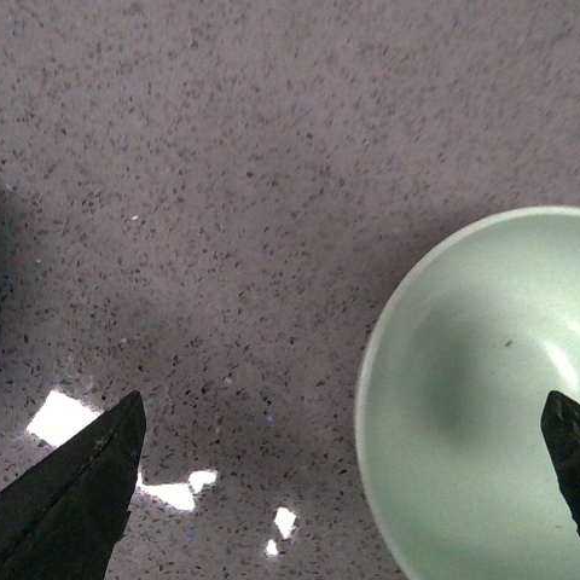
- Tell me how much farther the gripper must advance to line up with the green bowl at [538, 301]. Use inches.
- about 3.2 inches
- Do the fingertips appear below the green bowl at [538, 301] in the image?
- yes
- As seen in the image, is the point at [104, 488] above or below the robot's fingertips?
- below
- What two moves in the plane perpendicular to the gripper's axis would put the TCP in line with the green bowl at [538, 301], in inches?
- right: 3.3 inches, then down: 0.9 inches
